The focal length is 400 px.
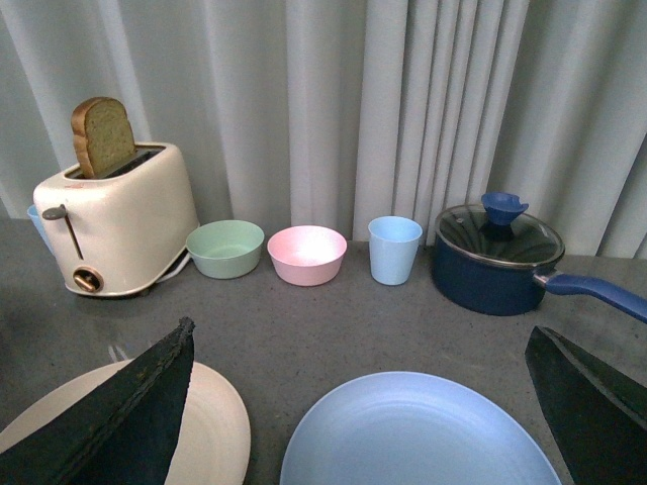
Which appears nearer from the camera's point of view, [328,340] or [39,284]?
[328,340]

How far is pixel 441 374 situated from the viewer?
0.442 meters

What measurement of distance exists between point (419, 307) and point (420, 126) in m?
0.254

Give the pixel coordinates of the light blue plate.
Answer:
[414, 434]

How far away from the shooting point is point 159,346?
0.087 metres

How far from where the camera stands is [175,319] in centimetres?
51.3

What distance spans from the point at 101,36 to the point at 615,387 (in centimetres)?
71.6

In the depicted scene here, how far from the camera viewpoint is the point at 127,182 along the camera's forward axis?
500 mm

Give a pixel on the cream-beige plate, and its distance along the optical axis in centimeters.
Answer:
(217, 424), 36.6 centimeters

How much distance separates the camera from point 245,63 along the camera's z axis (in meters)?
0.566

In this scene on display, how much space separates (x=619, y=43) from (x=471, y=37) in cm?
19.5

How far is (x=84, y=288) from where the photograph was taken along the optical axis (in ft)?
1.700

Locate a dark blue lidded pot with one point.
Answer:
(495, 258)

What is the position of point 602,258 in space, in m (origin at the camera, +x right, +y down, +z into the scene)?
(0.454, 0.018, 0.651)

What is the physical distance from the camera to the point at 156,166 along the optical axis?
556mm

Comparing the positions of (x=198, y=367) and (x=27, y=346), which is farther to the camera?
(x=27, y=346)

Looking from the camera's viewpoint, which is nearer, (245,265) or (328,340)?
(328,340)

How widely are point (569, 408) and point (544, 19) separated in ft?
1.933

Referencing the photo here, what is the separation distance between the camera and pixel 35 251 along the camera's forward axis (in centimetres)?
65.1

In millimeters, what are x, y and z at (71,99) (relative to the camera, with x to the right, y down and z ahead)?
(-394, -231, 622)
